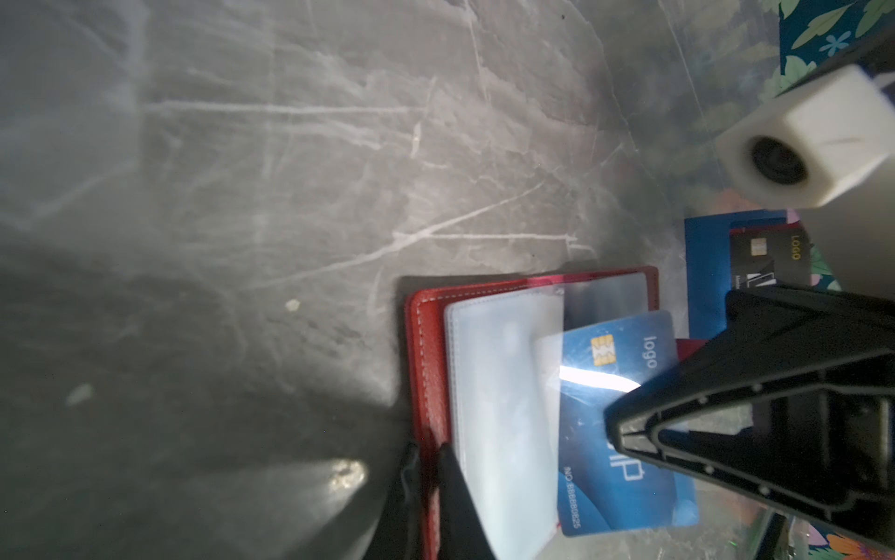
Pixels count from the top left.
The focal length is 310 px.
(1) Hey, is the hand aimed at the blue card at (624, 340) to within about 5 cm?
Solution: No
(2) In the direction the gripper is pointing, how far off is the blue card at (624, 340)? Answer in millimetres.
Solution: 35 mm
